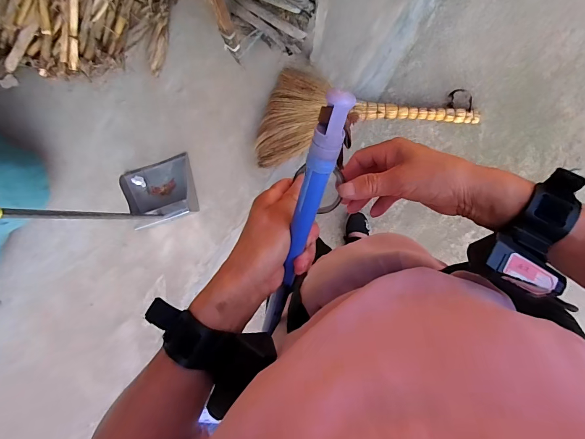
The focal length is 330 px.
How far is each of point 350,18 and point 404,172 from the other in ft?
3.50

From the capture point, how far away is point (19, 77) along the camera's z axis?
1.30 meters

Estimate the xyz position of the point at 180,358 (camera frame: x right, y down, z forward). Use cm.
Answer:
(-9.1, 11.3, 28.4)

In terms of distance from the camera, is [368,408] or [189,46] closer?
[368,408]

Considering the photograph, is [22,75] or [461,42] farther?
[22,75]

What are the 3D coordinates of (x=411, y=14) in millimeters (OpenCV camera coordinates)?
(421, -722, 1132)

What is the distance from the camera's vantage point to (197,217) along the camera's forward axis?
3.976 feet

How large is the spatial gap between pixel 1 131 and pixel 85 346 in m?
0.89

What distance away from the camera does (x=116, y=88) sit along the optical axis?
1245 mm

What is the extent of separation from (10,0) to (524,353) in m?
1.67

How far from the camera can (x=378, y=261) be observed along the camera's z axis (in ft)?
1.18

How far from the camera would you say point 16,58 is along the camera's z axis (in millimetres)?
1180

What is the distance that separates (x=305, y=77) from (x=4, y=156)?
3.330 ft

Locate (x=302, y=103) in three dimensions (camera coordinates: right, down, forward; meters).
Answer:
(0.035, -0.403, 1.142)

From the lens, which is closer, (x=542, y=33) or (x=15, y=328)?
(x=542, y=33)

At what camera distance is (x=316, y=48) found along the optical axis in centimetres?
105.8

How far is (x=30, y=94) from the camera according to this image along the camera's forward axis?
1.30m

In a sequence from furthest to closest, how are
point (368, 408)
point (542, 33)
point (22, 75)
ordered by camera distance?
point (22, 75)
point (542, 33)
point (368, 408)

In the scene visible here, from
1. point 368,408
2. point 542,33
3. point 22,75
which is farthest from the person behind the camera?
point 22,75

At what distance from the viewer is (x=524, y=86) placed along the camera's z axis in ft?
3.73

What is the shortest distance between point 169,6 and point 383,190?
4.021 feet

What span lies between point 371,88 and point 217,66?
56.1 cm

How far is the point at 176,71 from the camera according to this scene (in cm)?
121.2
